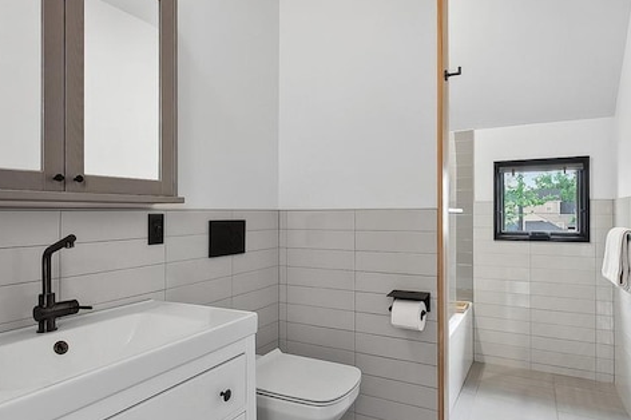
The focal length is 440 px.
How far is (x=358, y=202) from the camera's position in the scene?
218cm

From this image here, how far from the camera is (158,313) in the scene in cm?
145

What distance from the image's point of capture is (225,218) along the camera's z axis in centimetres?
199

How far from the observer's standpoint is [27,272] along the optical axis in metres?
1.24

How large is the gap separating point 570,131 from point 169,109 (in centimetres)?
295

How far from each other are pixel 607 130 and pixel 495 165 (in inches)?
30.6

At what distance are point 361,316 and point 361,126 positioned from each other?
94 cm

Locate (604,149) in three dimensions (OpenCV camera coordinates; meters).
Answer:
(2.08, -0.44, 3.17)

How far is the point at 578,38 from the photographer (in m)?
2.76

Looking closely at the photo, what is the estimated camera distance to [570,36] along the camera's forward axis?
277 centimetres

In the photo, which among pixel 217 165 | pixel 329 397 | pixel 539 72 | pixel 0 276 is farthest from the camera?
pixel 539 72

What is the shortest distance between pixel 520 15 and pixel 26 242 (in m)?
2.90

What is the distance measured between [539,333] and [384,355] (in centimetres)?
186

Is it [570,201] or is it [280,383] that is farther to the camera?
[570,201]

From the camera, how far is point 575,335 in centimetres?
320

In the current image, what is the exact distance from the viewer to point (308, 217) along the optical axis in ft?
7.52

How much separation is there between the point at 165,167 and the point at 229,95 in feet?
1.92

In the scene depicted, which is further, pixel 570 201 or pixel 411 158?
pixel 570 201

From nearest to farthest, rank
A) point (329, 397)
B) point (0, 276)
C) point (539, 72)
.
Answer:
point (0, 276), point (329, 397), point (539, 72)

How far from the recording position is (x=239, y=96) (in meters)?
2.09

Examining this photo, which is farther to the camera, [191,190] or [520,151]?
[520,151]

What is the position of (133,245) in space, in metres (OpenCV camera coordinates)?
(-0.66, 0.13, 1.56)

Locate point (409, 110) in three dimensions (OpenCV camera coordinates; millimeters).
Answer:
(444, -470, 2070)
